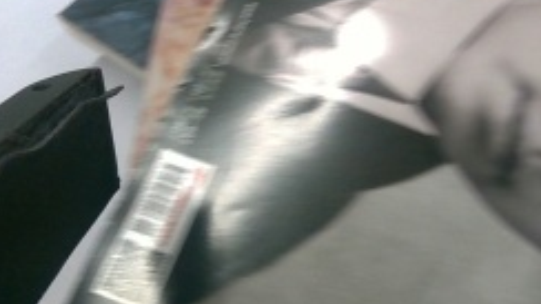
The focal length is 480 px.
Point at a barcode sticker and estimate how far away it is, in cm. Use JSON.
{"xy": [134, 269], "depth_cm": 12.2}
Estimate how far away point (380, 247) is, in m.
0.13
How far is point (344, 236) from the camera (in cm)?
12.8
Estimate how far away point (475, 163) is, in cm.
13.7
